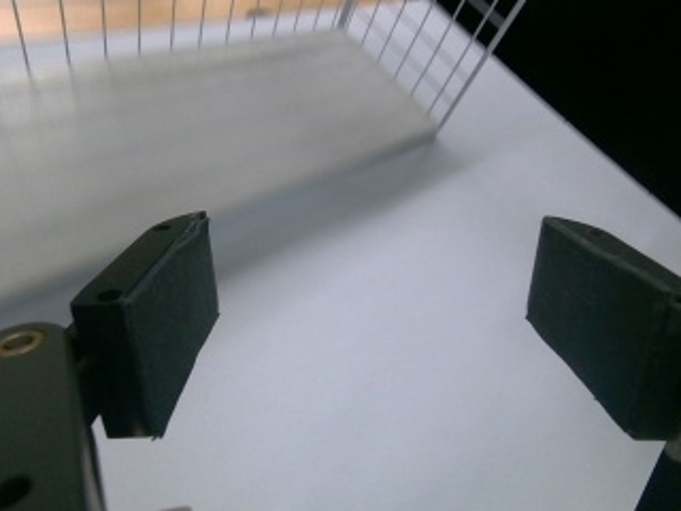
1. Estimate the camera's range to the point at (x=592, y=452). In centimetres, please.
I'd estimate 29.8 centimetres.
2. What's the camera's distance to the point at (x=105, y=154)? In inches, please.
11.3 inches.
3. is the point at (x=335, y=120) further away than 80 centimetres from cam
no
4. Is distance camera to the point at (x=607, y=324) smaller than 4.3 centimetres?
no
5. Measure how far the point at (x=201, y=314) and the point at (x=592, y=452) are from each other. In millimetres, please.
I get 300 millimetres.
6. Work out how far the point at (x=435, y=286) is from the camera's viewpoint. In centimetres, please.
The camera is 33.5 centimetres from the point at (x=435, y=286).
